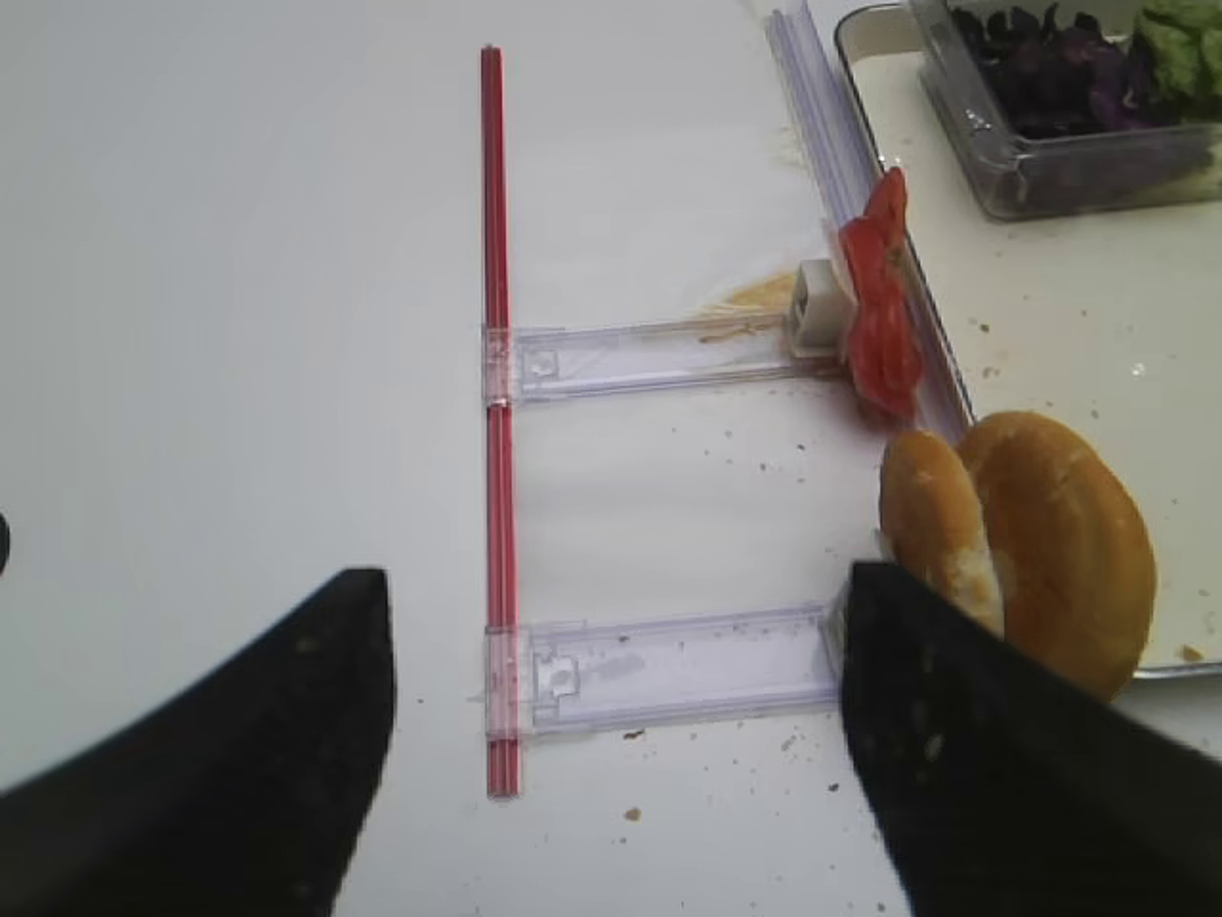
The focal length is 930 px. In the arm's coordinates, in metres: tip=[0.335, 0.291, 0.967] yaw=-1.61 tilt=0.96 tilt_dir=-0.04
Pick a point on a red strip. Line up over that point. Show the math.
Red strip: at (503, 558)
Where the gripper would land: (613, 877)
Error right in the image ≈ -0.041 m
Error up in the image ≈ 0.109 m
Image right, in the arm's axes = (cos(yaw), sin(yaw)) = (cos(-1.61), sin(-1.61)) = (-0.039, -0.999)
Image up, in the arm's axes = (-sin(yaw), cos(yaw)) = (0.999, -0.039)
Move = error right × image right + error up × image up = -0.041 × (-0.039, -0.999) + 0.109 × (0.999, -0.039) = (0.110, 0.037) m
New position = tip + move = (0.335, 0.291) + (0.110, 0.037) = (0.445, 0.328) m
Distance to move = √(0.110² + 0.037²) = 0.116 m
Already lined up (within 0.02 m)? 0.116 ≥ 0.02, so no
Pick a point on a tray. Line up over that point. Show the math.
Tray: at (1083, 319)
Where the gripper would land: (613, 877)
Error right in the image ≈ 0.206 m
Error up in the image ≈ 0.215 m
Image right, in the arm's axes = (cos(yaw), sin(yaw)) = (cos(-1.61), sin(-1.61)) = (-0.039, -0.999)
Image up, in the arm's axes = (-sin(yaw), cos(yaw)) = (0.999, -0.039)
Move = error right × image right + error up × image up = 0.206 × (-0.039, -0.999) + 0.215 × (0.999, -0.039) = (0.207, -0.214) m
New position = tip + move = (0.335, 0.291) + (0.207, -0.214) = (0.542, 0.077) m
Distance to move = √(0.207² + (-0.214)²) = 0.298 m
Already lined up (within 0.02 m)? 0.298 ≥ 0.02, so no
